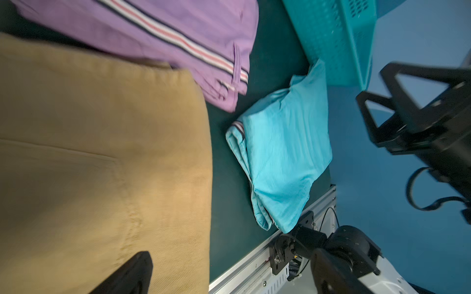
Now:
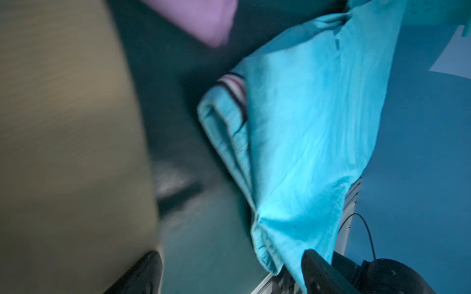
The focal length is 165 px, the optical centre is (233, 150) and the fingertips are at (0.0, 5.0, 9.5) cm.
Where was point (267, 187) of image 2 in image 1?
[256, 169]
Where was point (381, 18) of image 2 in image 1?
[309, 88]
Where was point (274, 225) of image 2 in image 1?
[262, 193]
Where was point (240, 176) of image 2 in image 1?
[243, 164]
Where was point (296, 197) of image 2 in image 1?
[274, 181]
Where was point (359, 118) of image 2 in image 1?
[309, 135]
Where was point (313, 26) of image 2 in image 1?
[271, 97]
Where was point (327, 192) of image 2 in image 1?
[296, 183]
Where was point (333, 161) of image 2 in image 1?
[296, 163]
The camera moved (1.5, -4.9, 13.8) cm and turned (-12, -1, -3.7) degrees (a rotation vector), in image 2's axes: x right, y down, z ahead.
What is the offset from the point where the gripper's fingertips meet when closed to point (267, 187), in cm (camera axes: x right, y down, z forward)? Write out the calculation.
In image 1: (256, 169)
Lens distortion: small
Corrected for the turn = (256, 169) rotated by (12, 1, 3.7) degrees = (259, 136)
Parallax in y = 136 - 187 = -51 px
Pixels from centre = 136 - 150 = -14 px
Depth = (focal length · move down - pixels from centre · move ahead) / parallax = (165 · (-4.9) - (-14) · 13.8) / (-51) = (-808.5 - (-193.2)) / (-51) = -615.3 / (-51) = 12.1 cm
Right of the camera = (x - centre x) · depth / focal length = (267 - 233) · 12.1 / 165 = 2.5 cm
Down from the camera = (y - centre y) · depth / focal length = (187 - 150) · 12.1 / 165 = 2.7 cm
From the fingertips = (right, down, depth) - fingertips = (2.5, 2.7, 12.1) - (0.0, 5.0, 9.5) = (2.5, -2.3, 2.6) cm
Would closing now pinch that exact spot? no
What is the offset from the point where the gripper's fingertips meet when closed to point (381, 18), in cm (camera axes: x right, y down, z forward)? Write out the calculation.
In image 1: (309, 88)
Lens distortion: small
Corrected for the turn = (309, 88) rotated by (12, 1, 3.7) degrees = (326, 50)
Parallax in x = 326 - 381 = -55 px
Pixels from centre = 326 - 233 = 93 px
Depth = (focal length · move right - pixels from centre · move ahead) / parallax = (165 · 1.5 - 93 · 13.8) / (-55) = (247.5 - 1283.4) / (-55) = -1035.9 / (-55) = 18.8 cm
Right of the camera ≈ 17.0 cm
Down from the camera ≈ -14.2 cm
From the fingertips = (right, down, depth) - fingertips = (17.0, -14.2, 18.8) - (0.0, 5.0, 9.5) = (17.0, -19.2, 9.3) cm
Would closing now pinch that exact spot? no
